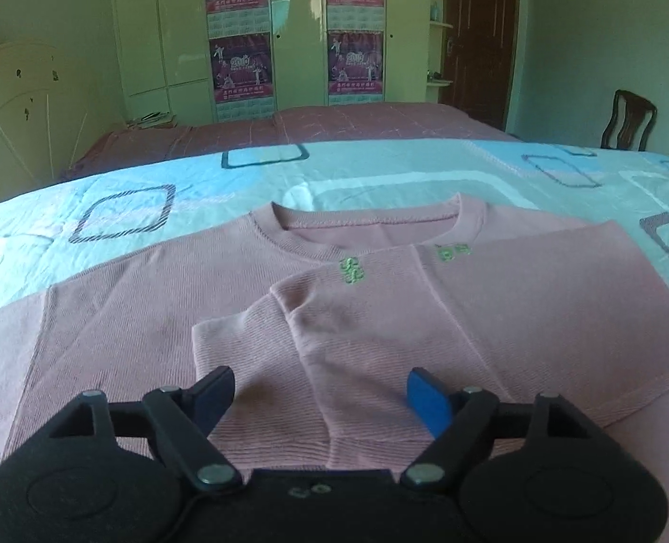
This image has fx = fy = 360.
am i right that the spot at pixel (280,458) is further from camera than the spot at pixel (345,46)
no
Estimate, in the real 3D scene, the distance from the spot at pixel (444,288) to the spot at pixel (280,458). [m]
0.146
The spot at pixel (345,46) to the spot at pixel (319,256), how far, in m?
2.343
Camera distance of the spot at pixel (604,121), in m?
1.982
